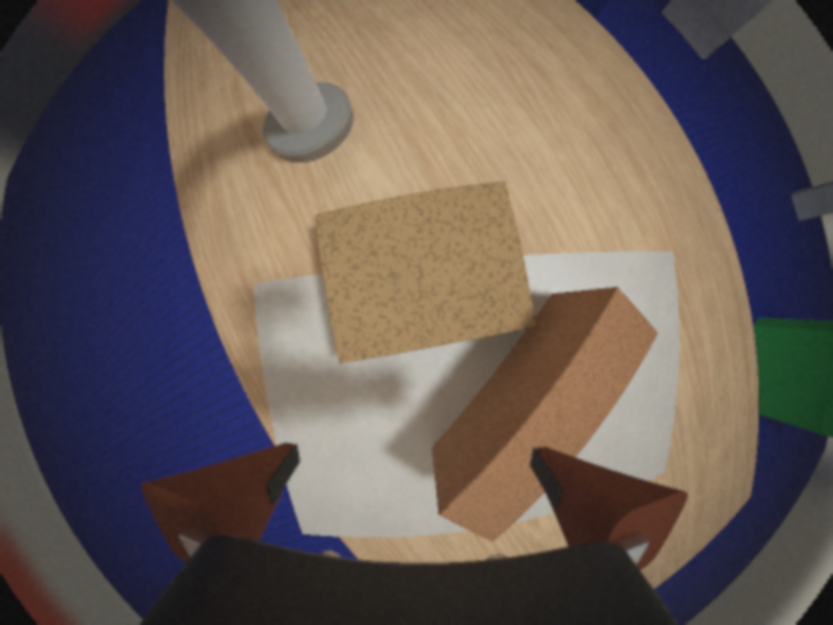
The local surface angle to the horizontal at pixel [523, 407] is 90°.
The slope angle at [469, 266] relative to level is 0°.
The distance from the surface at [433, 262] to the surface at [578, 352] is 4.5 inches.
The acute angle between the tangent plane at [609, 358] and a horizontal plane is 0°.
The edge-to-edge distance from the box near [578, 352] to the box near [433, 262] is 0.3 inches.
